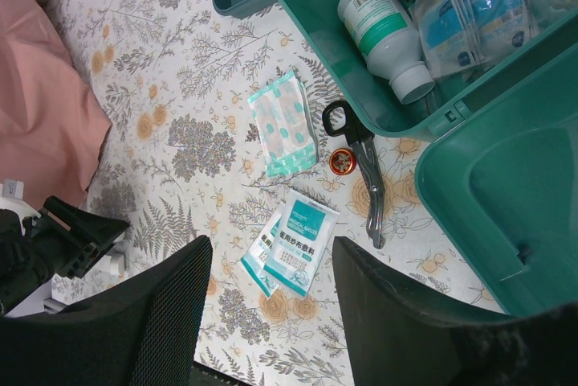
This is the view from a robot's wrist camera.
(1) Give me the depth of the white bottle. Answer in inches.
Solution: 10.3 inches.
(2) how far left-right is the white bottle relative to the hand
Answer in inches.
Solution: 3.3 inches right.
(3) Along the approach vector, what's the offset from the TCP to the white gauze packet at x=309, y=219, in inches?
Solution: 5.1 inches.
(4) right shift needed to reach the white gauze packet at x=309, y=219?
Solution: Yes.
